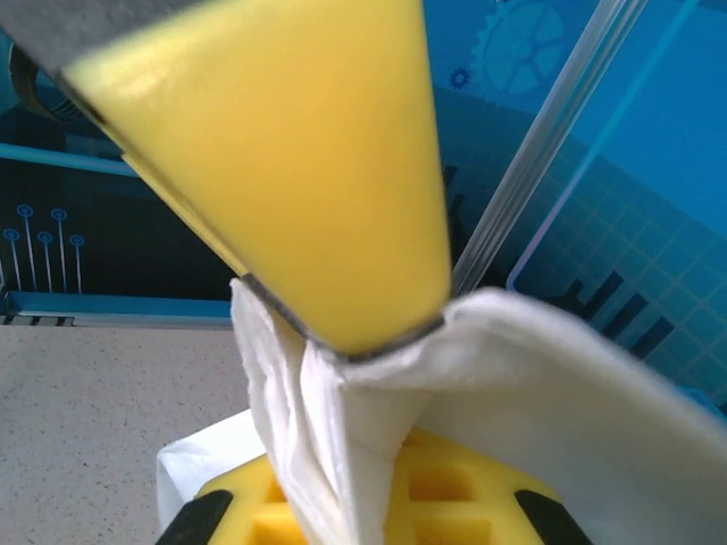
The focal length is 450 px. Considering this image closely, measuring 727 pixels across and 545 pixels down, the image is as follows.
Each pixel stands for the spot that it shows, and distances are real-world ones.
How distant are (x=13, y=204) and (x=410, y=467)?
2.202 ft

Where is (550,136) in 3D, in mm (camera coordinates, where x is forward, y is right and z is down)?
(686, 287, -218)

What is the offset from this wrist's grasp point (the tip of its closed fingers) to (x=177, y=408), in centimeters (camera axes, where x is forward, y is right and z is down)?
(46.5, -23.8, 13.1)

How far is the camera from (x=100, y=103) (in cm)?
3.8

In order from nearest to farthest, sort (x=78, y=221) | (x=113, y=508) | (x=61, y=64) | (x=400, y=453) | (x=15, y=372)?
(x=61, y=64) < (x=400, y=453) < (x=113, y=508) < (x=15, y=372) < (x=78, y=221)

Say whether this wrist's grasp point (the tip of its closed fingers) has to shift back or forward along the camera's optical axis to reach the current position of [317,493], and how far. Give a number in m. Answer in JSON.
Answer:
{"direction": "back", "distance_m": 0.034}

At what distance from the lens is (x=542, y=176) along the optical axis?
718 millimetres

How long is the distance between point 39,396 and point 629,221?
762mm

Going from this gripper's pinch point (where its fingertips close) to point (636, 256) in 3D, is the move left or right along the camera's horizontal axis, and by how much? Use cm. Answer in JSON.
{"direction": "right", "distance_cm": 34.9}

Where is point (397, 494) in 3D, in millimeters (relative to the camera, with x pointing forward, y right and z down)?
(62, 4, 30)

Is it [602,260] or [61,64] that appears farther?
[602,260]

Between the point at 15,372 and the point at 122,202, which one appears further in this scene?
the point at 122,202

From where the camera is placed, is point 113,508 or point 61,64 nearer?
point 61,64

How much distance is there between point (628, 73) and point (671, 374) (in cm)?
39.9

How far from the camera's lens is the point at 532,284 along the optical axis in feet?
2.369

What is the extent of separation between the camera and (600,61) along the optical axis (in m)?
0.618

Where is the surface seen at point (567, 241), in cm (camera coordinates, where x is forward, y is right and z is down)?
(66.7, 30.4, -5.4)

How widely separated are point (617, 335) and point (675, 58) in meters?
0.354

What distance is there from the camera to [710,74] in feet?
1.667

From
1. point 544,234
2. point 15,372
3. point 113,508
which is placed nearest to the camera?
point 113,508

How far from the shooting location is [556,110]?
2.185ft

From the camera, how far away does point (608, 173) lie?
61.3cm

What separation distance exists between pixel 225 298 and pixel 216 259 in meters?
0.082

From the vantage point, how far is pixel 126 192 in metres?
0.584

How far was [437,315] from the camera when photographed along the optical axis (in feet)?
0.171

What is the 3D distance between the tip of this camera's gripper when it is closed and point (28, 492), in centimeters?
51.3

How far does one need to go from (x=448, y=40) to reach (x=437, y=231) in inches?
24.14
